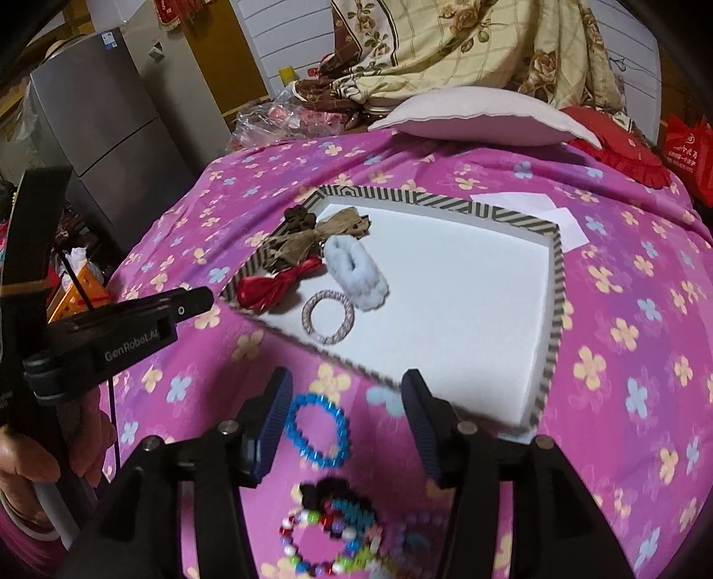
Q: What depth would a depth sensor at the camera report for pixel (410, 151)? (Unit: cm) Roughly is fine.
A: Approximately 44 centimeters.
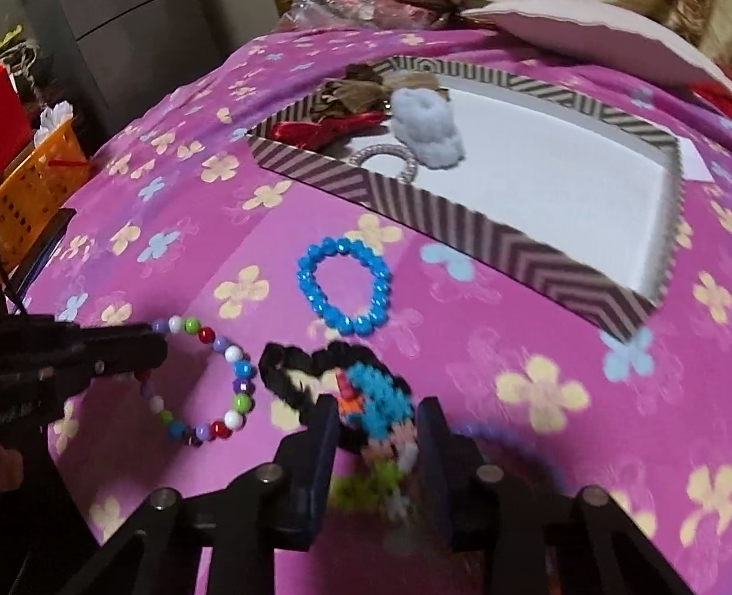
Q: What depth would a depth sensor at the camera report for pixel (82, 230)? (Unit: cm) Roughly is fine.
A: Approximately 34 centimeters.
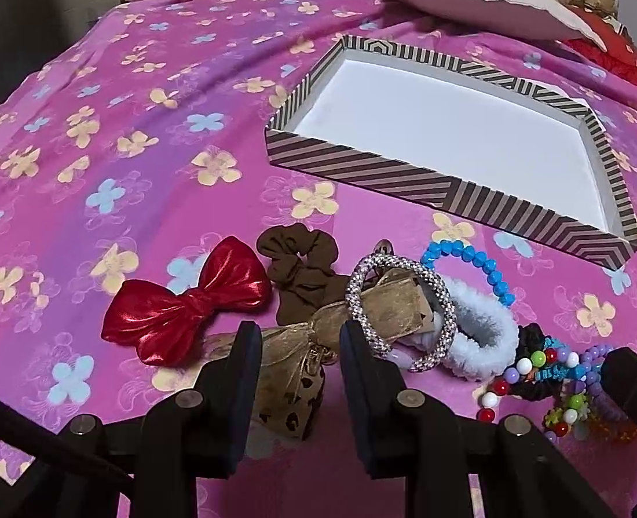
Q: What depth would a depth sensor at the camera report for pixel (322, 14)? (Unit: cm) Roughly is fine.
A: Approximately 51 centimeters.
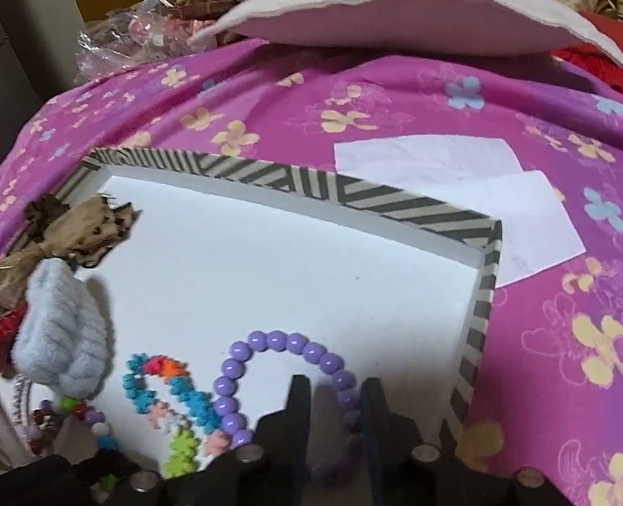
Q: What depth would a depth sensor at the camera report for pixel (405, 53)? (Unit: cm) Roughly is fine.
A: Approximately 32 centimeters.
